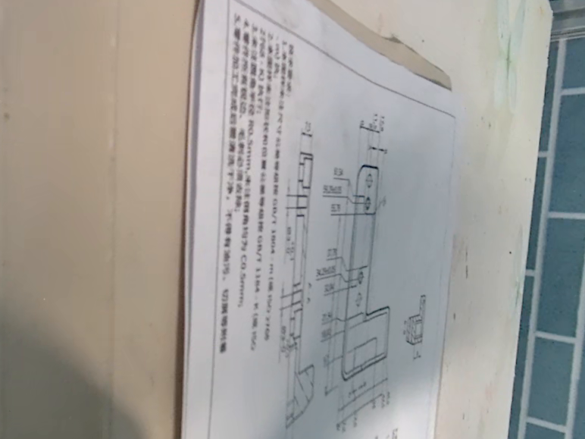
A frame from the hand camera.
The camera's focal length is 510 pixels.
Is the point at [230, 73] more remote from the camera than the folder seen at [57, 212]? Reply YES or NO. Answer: YES.
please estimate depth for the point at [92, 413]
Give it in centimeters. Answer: About 8.3 cm.
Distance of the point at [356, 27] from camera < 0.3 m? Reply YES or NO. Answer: YES.
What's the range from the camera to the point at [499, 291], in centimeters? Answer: About 47.8 cm.
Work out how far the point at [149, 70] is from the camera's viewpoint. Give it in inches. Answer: About 3.5 in.
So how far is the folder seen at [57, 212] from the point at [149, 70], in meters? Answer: About 0.031 m.
